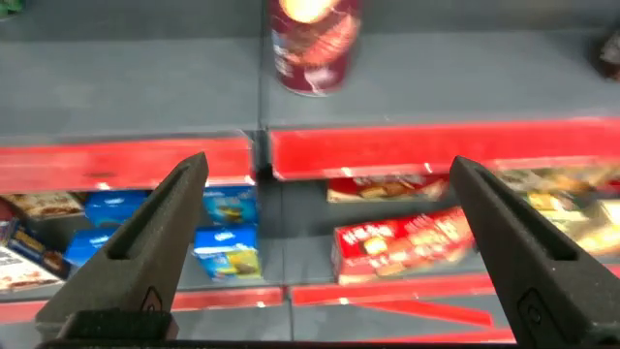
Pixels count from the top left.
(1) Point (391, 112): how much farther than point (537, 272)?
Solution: 19.3 cm
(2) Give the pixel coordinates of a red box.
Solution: (407, 241)
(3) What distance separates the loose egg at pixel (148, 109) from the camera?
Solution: I don't see any loose egg in this image.
